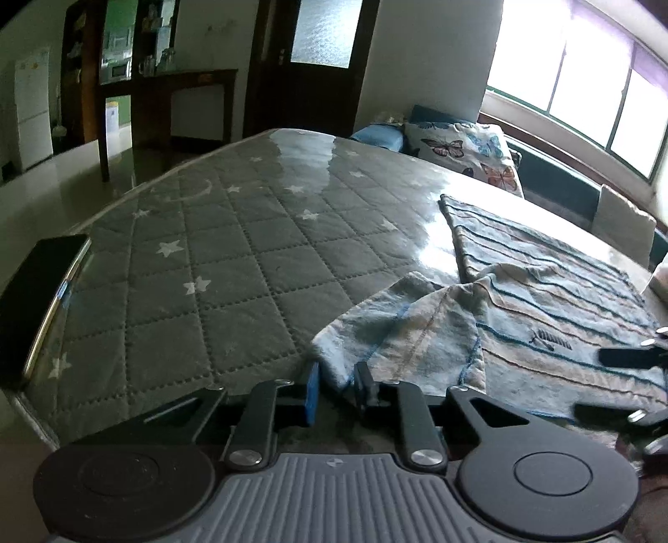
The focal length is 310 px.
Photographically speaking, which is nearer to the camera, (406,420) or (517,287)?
(406,420)

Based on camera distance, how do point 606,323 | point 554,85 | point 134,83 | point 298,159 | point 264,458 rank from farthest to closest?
point 554,85, point 134,83, point 298,159, point 606,323, point 264,458

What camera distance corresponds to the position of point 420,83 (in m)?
1.614

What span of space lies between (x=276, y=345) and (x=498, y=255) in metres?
0.287

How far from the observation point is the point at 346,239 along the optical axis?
0.999 feet

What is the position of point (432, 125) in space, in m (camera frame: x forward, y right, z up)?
(1.483, 0.505, 0.912)

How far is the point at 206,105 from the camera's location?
79.33 inches

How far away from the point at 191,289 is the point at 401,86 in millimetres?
2010

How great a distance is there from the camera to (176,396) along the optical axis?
0.152 metres

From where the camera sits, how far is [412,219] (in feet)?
1.208

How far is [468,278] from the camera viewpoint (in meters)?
0.286

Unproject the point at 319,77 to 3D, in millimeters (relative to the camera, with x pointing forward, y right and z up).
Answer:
(1880, -152, 1561)

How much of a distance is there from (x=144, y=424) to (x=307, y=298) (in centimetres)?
17.2

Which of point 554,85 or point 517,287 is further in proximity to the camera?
point 554,85

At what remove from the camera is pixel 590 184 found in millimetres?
1454

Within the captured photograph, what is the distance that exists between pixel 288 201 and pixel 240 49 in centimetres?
227.1

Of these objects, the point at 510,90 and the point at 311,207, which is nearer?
the point at 311,207

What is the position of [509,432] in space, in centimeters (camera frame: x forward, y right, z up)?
(6.6, 4.4, -3.6)

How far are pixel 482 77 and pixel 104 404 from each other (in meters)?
2.207

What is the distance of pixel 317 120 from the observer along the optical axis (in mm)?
2054

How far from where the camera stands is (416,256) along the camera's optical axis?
305 millimetres

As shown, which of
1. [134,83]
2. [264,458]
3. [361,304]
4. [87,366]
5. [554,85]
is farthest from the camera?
[554,85]

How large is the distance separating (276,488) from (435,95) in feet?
6.984
